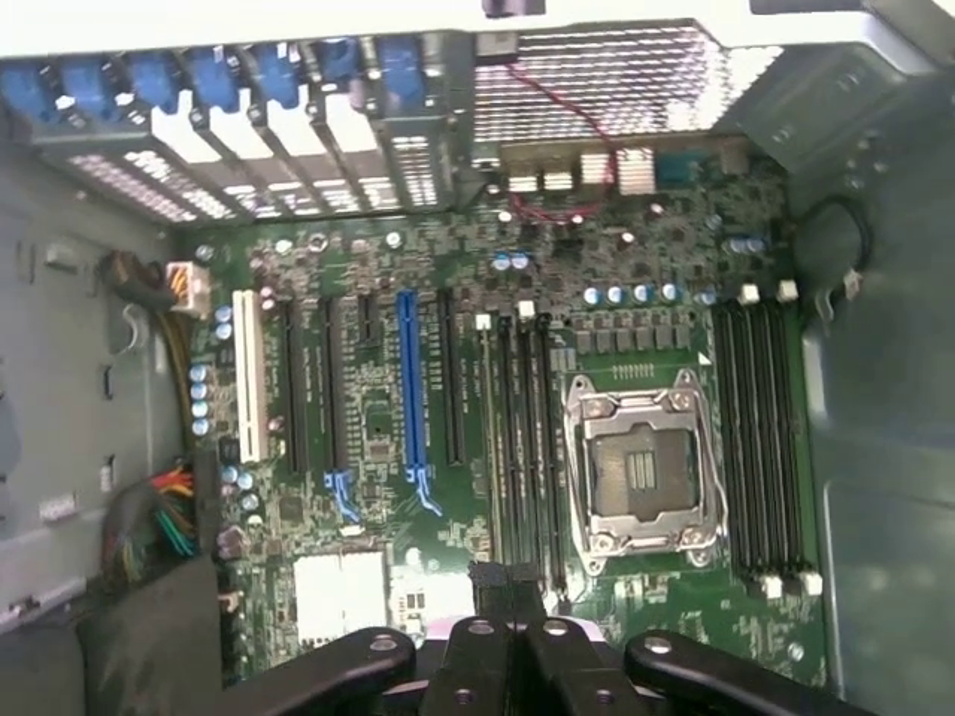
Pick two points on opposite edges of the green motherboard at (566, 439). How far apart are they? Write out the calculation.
True size ≈ 30.1 cm
Edges: (224, 472), (802, 417)
Size in the image = √((802 - 224)² + (472 - 417)²) = 581 px
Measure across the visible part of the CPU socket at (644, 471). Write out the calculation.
True size ≈ 8.3 cm
Edges: (638, 391), (652, 553)
Size in the image = √((652 - 638)² + (553 - 391)²) = 163 px
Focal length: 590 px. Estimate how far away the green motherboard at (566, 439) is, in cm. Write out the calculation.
Depth = focal length · true size / size in the image = 590 · 30.1 / 581 = 30.6 cm
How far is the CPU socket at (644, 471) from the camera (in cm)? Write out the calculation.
Depth = focal length · true size / size in the image = 590 · 8.3 / 163 = 30.0 cm
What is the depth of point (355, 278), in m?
0.310
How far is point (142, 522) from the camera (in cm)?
24.7
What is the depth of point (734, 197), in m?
0.314
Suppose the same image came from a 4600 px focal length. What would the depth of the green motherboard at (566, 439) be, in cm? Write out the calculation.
Depth = focal length · true size / size in the image = 4600 · 30.1 / 581 = 238.3 cm
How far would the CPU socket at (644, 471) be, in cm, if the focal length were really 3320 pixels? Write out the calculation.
Depth = focal length · true size / size in the image = 3320 · 8.3 / 163 = 169.1 cm
